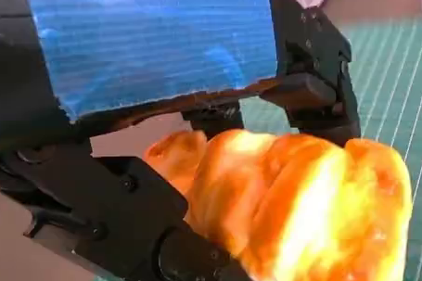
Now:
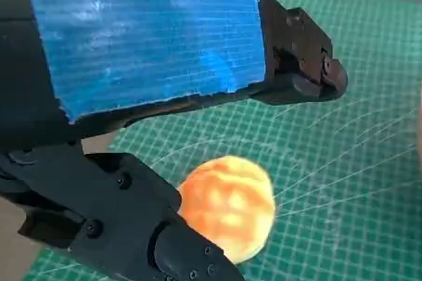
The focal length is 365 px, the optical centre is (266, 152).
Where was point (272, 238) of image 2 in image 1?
out of view
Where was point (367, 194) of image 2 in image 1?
out of view
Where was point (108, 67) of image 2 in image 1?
on the gripper
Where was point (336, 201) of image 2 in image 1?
out of view
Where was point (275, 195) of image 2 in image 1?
out of view
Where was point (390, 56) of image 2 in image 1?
out of view
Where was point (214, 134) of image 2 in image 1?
out of view
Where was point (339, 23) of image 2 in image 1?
out of view
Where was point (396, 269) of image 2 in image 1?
out of view
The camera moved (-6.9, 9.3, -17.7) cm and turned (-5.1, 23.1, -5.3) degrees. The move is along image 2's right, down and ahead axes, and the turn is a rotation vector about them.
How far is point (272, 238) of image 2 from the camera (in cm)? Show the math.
Same point in image 1: out of view, so can't triangulate
Depth by eye ≈ 27.5 cm
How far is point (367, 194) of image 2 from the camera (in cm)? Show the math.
Same point in image 1: out of view, so can't triangulate
Depth by eye ≈ 29.5 cm
